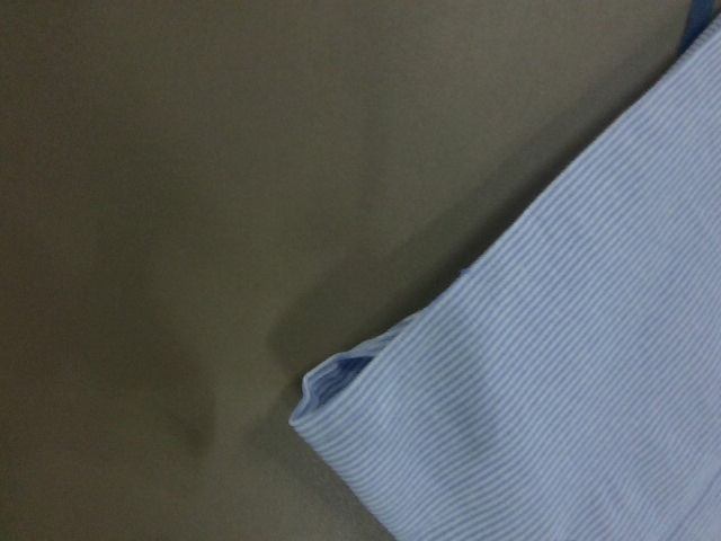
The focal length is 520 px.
### how far away is pixel (610, 396) from the camera in this shot
a: 4.6 inches
b: 7.3 inches
b: 7.3 inches

### Depth reading at pixel (136, 168)?
a: 16.8 inches
b: 10.3 inches
c: 27.5 inches
d: 6.3 inches
d: 6.3 inches

### Range to pixel (15, 503)?
a: 6.3 inches
b: 9.5 inches
a: 6.3 inches

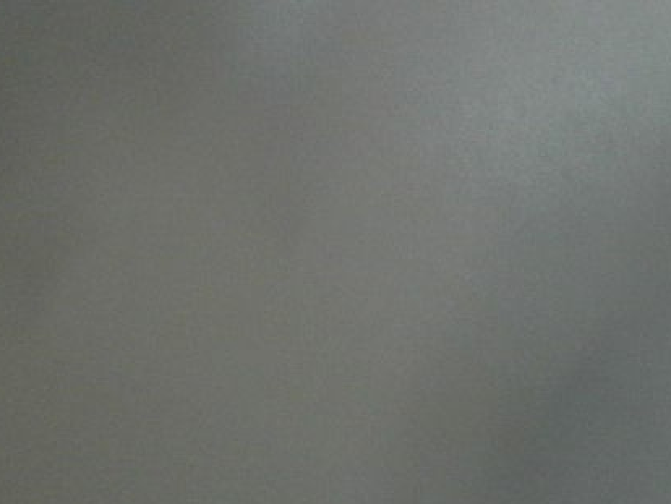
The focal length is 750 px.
### how far away is pixel (542, 470) from the camera in this shot
a: 11.7 inches
b: 20.7 inches
a: 11.7 inches

### Depth reading at pixel (448, 367)?
a: 6.0 inches
b: 11.3 inches
b: 11.3 inches

### Range to pixel (508, 187)?
a: 55.7 inches
b: 11.9 inches
c: 120.6 inches
d: 25.7 inches
b: 11.9 inches

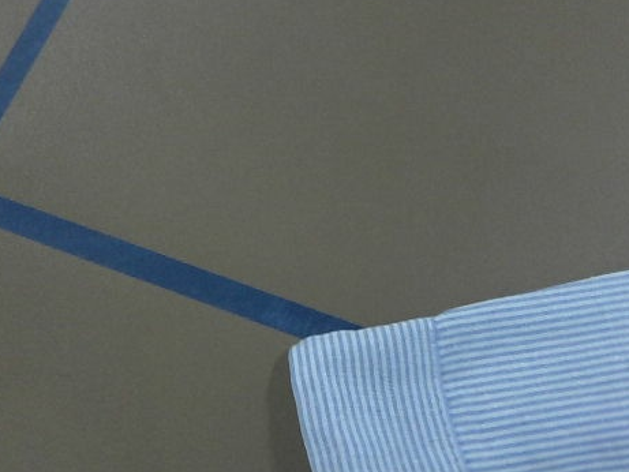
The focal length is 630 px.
### how far away is pixel (549, 176) from the camera in this shot
a: 8.4 inches
b: 20.0 inches
c: 5.4 inches
d: 12.9 inches
a: 8.4 inches

### Depth reading at pixel (460, 184)?
a: 12.7 inches
b: 8.3 inches
c: 5.4 inches
d: 19.5 inches
b: 8.3 inches

### Range to pixel (464, 439)?
a: 7.0 inches
b: 1.8 inches
c: 3.6 inches
a: 7.0 inches

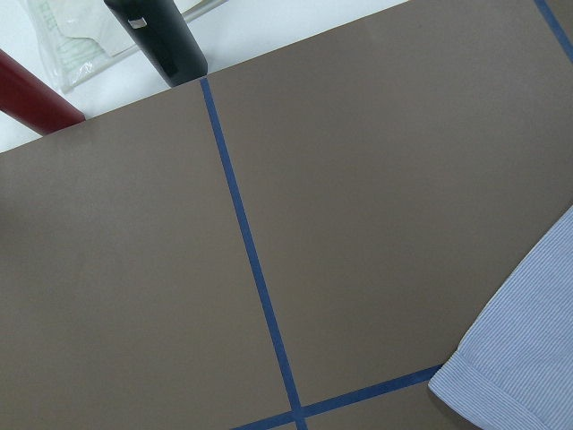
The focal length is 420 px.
### how far away is pixel (90, 20) from the camera in this shot
a: 27.6 inches
b: 16.3 inches
a: 27.6 inches

### Depth reading at pixel (309, 305)?
a: 12.0 inches
b: 16.9 inches
c: 8.6 inches
d: 23.7 inches
b: 16.9 inches

### Range to pixel (6, 213)?
a: 5.3 inches
b: 20.2 inches
c: 2.7 inches
d: 10.3 inches
b: 20.2 inches

